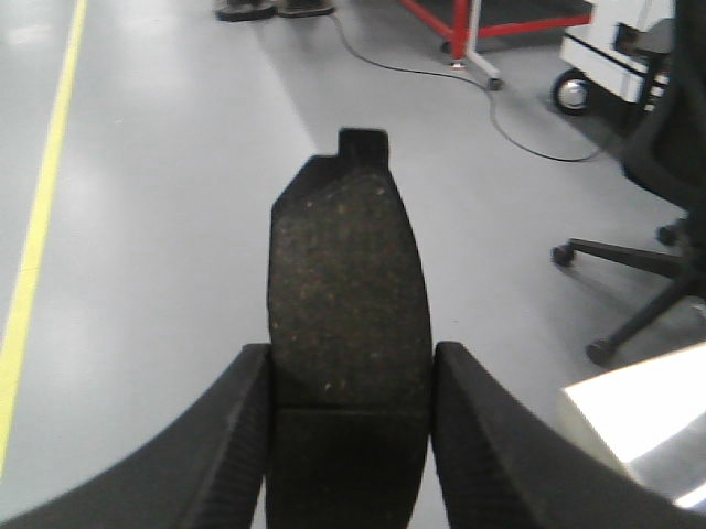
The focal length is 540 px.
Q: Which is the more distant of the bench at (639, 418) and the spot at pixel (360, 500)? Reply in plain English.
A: As for the bench at (639, 418) and the spot at pixel (360, 500), the farther away is the bench at (639, 418).
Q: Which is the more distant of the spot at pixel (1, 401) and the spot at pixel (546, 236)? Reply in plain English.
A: As for the spot at pixel (1, 401) and the spot at pixel (546, 236), the farther away is the spot at pixel (546, 236).
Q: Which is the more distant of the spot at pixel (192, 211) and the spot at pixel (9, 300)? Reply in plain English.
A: As for the spot at pixel (192, 211) and the spot at pixel (9, 300), the farther away is the spot at pixel (192, 211).
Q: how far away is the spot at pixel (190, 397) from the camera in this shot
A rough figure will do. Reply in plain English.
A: Relative to the camera, the spot at pixel (190, 397) sits at a depth of 4 feet.
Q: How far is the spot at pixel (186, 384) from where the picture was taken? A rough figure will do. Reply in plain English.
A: The range from the camera to the spot at pixel (186, 384) is 4 feet.
